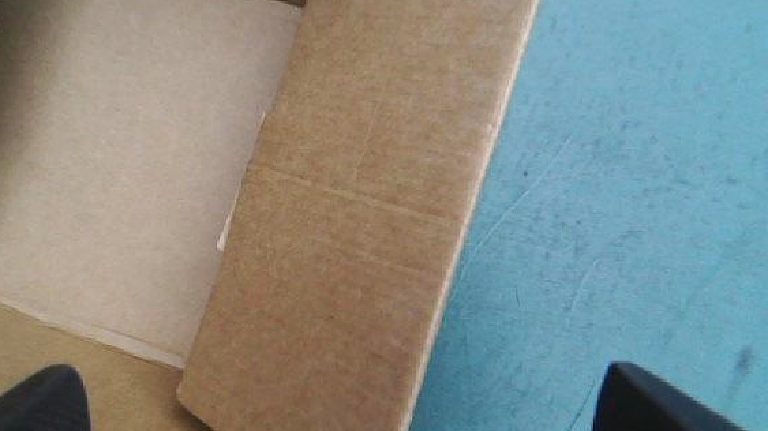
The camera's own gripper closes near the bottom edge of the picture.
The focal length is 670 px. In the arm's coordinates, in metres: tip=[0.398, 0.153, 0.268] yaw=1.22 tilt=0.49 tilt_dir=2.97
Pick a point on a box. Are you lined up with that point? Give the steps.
Box: at (142, 98)
Where the gripper would land: (368, 355)
Offset right in the picture ≈ -0.110 m
Offset up in the picture ≈ 0.117 m
Picture right, in the arm's axes = (cos(yaw), sin(yaw)) = (cos(1.22), sin(1.22)) = (0.344, 0.939)
Picture up, in the arm's axes = (-sin(yaw), cos(yaw)) = (-0.939, 0.344)
Move = offset right × picture right + offset up × picture up = -0.110 × (0.344, 0.939) + 0.117 × (-0.939, 0.344) = (-0.148, -0.063) m
Goal = tip + move = (0.398, 0.153) + (-0.148, -0.063) = (0.250, 0.090) m
Length of the move = √((-0.148)² + (-0.063)²) = 0.161 m
Lined up (within 0.02 m)? 0.161 ≥ 0.02, so no
